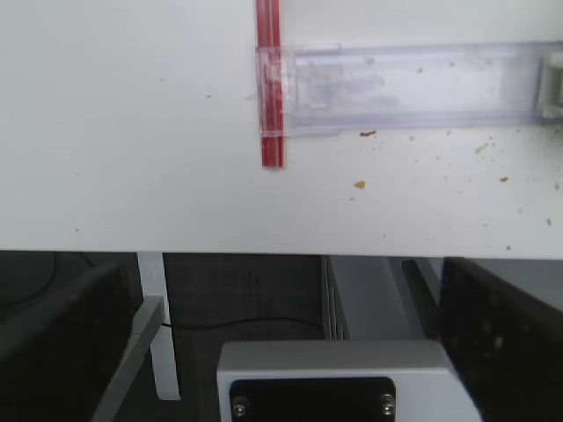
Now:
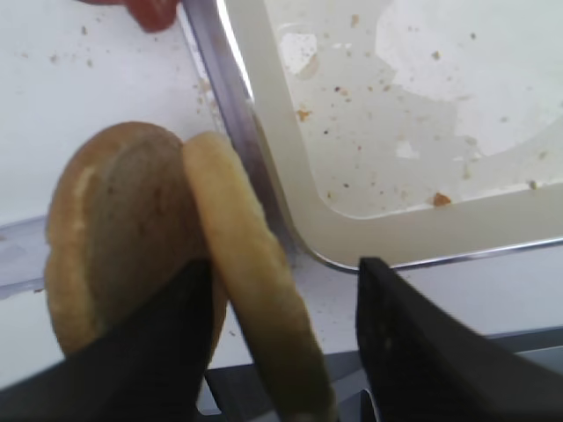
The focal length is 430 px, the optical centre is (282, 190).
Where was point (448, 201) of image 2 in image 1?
out of view
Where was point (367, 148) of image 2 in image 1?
out of view
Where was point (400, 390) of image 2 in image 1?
on the gripper
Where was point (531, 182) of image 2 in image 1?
out of view
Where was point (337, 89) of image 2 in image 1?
out of view
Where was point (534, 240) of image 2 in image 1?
out of view
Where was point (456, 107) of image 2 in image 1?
out of view
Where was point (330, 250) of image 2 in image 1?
out of view
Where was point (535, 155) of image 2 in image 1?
out of view
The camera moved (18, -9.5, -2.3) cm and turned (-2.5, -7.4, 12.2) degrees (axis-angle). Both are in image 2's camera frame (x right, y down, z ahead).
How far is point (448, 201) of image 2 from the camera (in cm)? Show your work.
Match in image 1: out of view, so can't triangulate
Estimated depth ≈ 17.0 cm
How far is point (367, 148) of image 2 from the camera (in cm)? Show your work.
Match in image 1: out of view, so can't triangulate
Estimated depth ≈ 16.6 cm
